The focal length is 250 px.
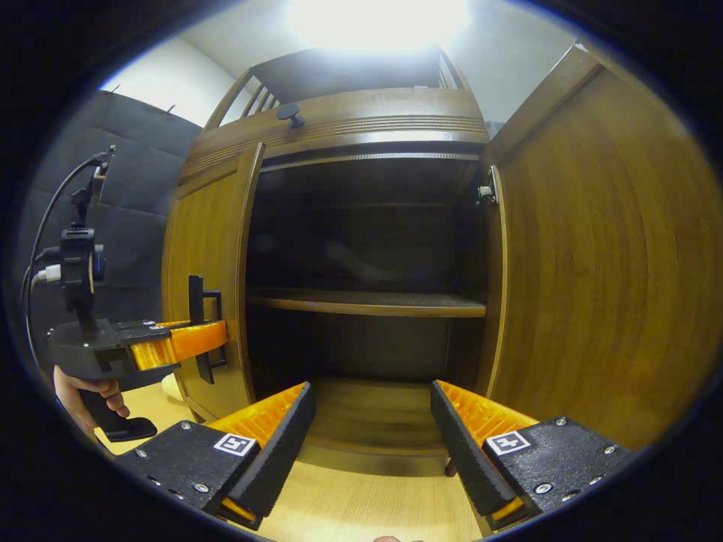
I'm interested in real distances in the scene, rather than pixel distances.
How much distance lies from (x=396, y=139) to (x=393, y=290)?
425mm

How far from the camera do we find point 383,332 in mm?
630

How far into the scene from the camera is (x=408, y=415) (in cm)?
42.7

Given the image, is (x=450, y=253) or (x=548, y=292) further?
(x=450, y=253)

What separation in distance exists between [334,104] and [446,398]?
45.8 centimetres

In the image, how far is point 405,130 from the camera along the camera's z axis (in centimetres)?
28.2

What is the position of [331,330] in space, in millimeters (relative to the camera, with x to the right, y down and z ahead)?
(-85, 189, 660)

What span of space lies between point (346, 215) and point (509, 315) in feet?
1.721

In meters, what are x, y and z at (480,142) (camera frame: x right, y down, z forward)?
(0.160, -0.201, 0.257)

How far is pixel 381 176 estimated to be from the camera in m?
0.384

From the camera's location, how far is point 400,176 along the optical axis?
1.250 feet

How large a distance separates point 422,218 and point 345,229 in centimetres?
21.0

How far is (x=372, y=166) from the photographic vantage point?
13.24 inches

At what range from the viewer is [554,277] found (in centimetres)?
14.3

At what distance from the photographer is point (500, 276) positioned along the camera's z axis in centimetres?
23.1

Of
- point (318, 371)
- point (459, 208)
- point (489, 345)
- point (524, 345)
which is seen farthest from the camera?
point (318, 371)

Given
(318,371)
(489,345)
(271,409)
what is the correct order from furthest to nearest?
1. (318,371)
2. (489,345)
3. (271,409)

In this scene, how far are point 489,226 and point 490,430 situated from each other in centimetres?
26.1

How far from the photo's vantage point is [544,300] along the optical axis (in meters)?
0.154

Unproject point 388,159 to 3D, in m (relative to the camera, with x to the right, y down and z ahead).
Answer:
(0.037, -0.179, 0.307)

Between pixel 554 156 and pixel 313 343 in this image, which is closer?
pixel 554 156

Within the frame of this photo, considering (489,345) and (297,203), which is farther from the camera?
(297,203)

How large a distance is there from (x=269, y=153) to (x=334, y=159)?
112mm
